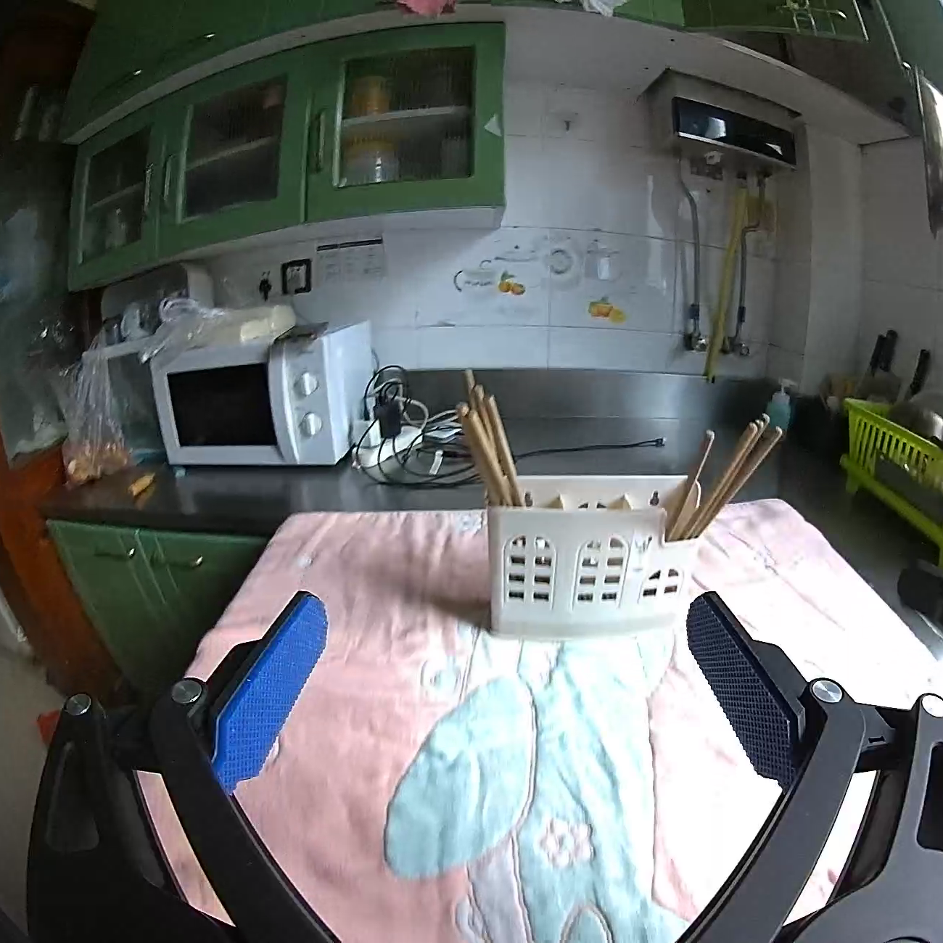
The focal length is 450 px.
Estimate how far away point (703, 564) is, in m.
0.511
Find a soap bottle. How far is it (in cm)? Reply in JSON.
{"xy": [778, 407], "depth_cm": 98.2}
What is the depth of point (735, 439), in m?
1.011
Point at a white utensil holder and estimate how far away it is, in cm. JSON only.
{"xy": [585, 568], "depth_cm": 37.2}
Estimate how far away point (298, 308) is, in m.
1.013
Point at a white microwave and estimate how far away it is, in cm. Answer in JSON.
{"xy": [283, 400], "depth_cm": 72.7}
